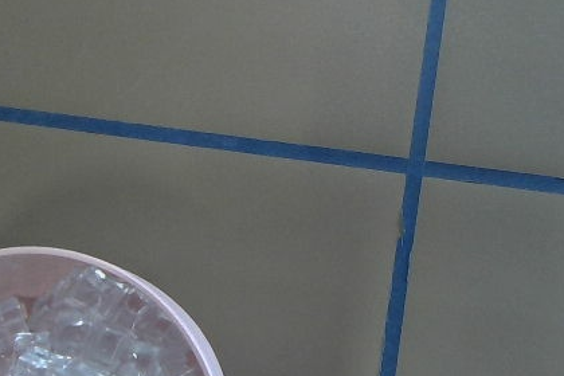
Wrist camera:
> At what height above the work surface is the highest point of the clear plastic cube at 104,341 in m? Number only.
0.058
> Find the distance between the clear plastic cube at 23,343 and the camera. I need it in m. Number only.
0.350
